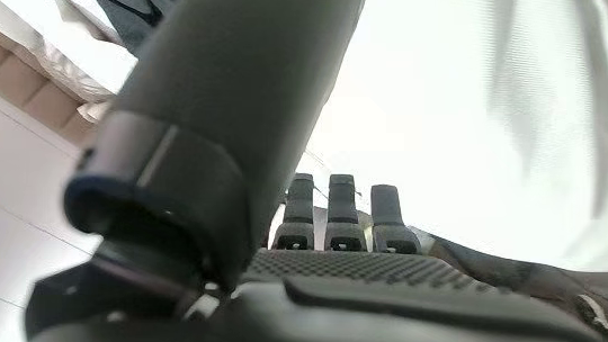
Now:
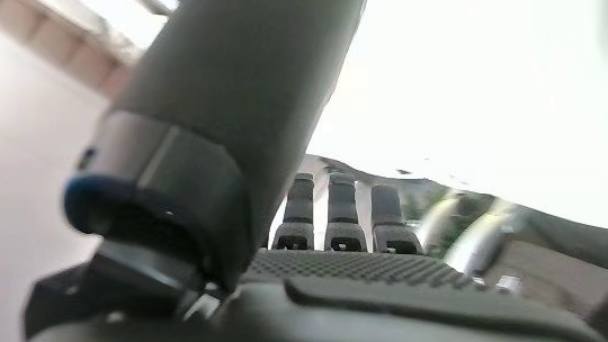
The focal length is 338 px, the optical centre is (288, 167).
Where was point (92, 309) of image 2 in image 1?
on the gripper
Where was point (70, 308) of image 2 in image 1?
on the gripper
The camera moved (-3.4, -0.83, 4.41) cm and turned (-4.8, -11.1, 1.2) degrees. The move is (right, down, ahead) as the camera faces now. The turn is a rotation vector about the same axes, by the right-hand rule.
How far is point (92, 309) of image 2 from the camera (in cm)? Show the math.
In image 1: it moves with the camera, so can't triangulate
Depth ~ 7.0 cm
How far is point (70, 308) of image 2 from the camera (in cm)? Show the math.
In image 1: it moves with the camera, so can't triangulate
Depth ~ 7.1 cm
